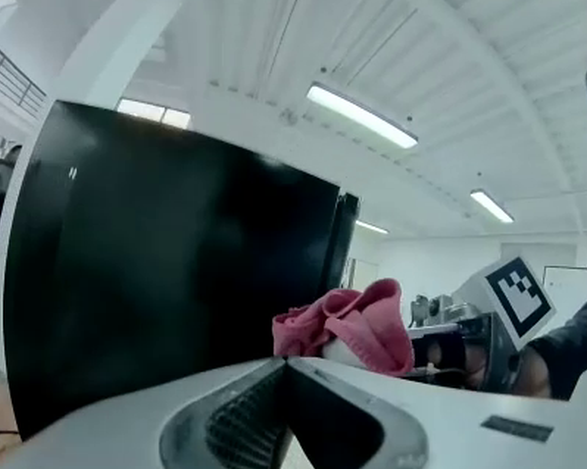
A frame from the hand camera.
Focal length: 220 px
Query: How far is the cloth at (346, 327) from me, looking through this camera?
Result: Approx. 0.12 metres.
Query: Going by depth from the camera, is point (445, 269) the nearer one relative to point (293, 115)?
Result: No.
Query: How far would I have to move to get from point (425, 121) to the cloth at (346, 327) in a straight line?
Result: Approx. 2.82 metres.
Query: Distance of point (247, 75) relative to point (445, 269)?
Result: Approx. 5.41 metres.
Query: how far point (175, 84) from point (321, 231)
Result: Approx. 7.08 metres.
Query: Guess how far point (247, 75) is from the lens.
Result: Approx. 2.16 metres.
Query: what is distance between point (409, 162) and point (293, 115)
Result: Approx. 1.89 metres.
